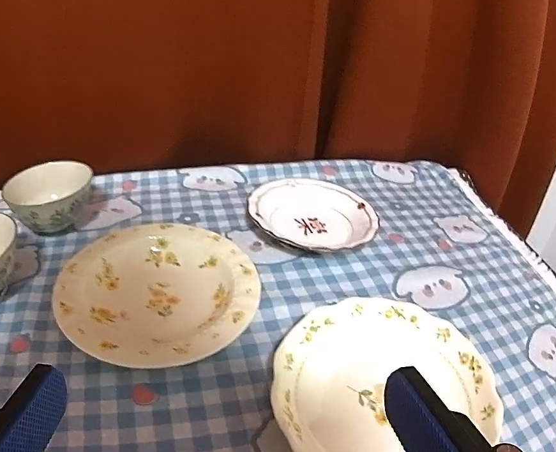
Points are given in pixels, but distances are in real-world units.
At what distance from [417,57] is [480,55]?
0.488 ft

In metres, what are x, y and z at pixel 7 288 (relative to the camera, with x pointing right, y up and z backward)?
(-0.302, -0.066, -0.363)

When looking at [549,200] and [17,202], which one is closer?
[17,202]

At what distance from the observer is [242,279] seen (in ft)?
1.25

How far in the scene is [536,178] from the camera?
2.562 feet

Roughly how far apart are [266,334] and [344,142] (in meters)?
0.43

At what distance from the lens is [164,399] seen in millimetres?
291

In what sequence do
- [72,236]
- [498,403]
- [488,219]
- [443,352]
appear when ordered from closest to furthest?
[498,403] → [443,352] → [72,236] → [488,219]

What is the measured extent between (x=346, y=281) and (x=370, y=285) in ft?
0.10

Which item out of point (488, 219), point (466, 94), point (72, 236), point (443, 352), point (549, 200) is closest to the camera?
point (443, 352)

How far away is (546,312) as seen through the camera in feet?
1.46

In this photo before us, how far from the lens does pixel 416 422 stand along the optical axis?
0.281ft

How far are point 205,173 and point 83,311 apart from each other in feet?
1.13

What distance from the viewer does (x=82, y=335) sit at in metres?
0.29

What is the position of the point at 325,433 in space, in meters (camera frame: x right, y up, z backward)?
(0.043, -0.165, -0.284)

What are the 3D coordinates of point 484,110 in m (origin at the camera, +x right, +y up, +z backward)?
(0.411, 0.231, -0.675)

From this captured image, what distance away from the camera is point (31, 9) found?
0.40 metres

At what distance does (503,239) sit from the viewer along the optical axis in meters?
0.59

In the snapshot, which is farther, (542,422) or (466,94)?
(466,94)

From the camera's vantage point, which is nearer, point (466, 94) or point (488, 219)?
point (488, 219)

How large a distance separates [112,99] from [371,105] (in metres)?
0.43

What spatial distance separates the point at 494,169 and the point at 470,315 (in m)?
0.39

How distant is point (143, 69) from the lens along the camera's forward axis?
512 mm
